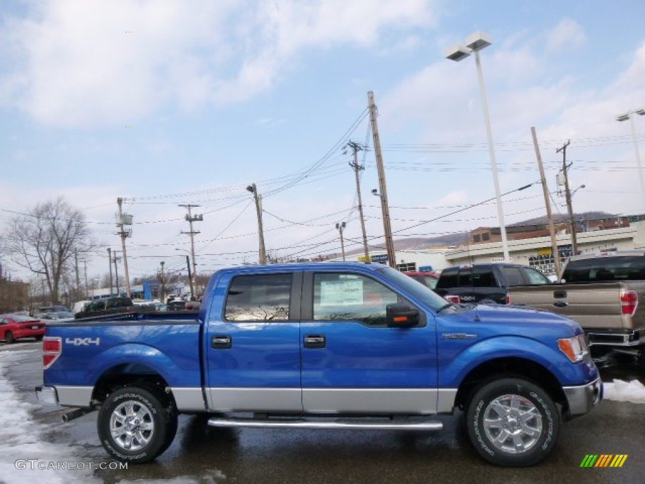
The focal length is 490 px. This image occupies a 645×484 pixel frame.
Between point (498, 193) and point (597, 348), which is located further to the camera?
point (498, 193)

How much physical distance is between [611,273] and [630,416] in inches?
158

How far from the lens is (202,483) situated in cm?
420

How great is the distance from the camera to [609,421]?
17.0 ft

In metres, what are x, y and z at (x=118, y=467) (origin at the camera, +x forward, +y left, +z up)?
(4.70, 1.95, -2.16)

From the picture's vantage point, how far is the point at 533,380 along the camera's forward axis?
14.1 ft

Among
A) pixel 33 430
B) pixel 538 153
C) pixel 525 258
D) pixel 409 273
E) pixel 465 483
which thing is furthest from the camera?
pixel 525 258

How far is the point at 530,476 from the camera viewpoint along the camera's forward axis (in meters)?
3.99

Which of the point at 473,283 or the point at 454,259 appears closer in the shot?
the point at 473,283

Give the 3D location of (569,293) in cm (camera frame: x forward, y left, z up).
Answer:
(699, -351, -73)

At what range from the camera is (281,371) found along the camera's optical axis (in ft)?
14.8

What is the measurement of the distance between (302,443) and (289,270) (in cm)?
185

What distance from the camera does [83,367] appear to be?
486cm

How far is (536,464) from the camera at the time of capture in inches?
164

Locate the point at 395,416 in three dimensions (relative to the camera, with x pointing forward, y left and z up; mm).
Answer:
(4398, -650, -1561)

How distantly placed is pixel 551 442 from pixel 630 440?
1.15 metres

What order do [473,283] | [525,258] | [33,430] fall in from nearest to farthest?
1. [33,430]
2. [473,283]
3. [525,258]

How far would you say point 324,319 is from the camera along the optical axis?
4562mm

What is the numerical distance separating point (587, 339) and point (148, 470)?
5.12 meters

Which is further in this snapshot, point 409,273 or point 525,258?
point 525,258

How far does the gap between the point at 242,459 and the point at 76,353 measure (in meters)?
1.95

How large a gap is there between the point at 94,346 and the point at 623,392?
20.2 ft

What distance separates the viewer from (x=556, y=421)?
411 cm
